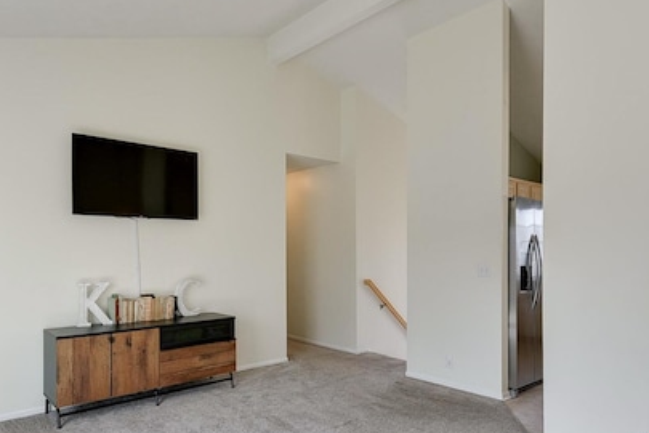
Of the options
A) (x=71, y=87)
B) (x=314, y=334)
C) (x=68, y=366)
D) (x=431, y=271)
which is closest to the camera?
(x=68, y=366)

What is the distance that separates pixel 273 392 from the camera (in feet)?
12.8

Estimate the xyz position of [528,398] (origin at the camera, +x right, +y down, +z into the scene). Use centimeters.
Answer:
(172, 157, 388)

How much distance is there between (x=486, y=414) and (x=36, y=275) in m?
3.69

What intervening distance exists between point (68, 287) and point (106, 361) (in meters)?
0.76

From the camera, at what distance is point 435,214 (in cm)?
445

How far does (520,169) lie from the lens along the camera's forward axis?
20.1ft

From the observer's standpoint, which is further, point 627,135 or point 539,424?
point 539,424

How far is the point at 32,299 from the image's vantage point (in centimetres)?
338

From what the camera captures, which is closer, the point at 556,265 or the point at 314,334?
the point at 556,265

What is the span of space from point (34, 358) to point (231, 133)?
2796 millimetres

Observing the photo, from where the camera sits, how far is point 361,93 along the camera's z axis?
6.00 metres

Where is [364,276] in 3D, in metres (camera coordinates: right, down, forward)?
(0.48, 0.77, 5.68)

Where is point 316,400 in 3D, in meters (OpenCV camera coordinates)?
(-0.08, 1.56, 3.72)

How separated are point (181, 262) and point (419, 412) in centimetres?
254

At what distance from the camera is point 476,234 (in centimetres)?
413

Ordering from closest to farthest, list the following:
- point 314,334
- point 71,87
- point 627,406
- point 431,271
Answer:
point 627,406
point 71,87
point 431,271
point 314,334

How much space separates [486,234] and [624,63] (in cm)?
174

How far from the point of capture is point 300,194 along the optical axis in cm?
639

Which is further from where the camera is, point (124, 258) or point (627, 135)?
point (124, 258)

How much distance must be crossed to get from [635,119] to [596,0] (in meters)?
0.72

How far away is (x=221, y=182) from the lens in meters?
4.71

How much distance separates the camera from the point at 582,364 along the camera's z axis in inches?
104
